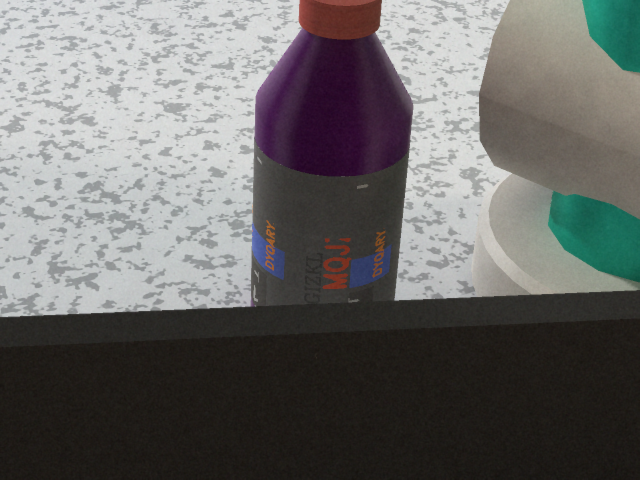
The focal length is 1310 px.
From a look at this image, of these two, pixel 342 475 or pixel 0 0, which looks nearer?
pixel 342 475

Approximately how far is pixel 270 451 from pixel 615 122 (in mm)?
249

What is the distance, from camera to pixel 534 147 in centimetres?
52.1

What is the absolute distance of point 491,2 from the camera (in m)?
0.846

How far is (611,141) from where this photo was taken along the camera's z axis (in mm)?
493

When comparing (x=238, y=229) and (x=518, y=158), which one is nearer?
(x=518, y=158)

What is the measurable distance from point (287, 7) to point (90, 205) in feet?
0.836

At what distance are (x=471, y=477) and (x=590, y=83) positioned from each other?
8.99 inches

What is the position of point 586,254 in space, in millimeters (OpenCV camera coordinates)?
(110, 6, 540)

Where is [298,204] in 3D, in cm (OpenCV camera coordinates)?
(-0.8, -1.3, 49.3)

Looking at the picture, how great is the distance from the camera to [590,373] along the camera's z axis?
29.3 centimetres

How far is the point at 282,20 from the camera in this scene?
808 millimetres

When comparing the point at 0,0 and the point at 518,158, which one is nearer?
the point at 518,158

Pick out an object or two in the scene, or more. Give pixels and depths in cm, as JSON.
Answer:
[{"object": "bottle", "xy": [330, 163], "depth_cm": 48.0}]

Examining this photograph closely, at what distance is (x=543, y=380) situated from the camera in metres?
0.292

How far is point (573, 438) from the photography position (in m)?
0.304

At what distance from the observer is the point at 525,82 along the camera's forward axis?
0.509 meters

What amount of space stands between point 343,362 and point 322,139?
203 millimetres
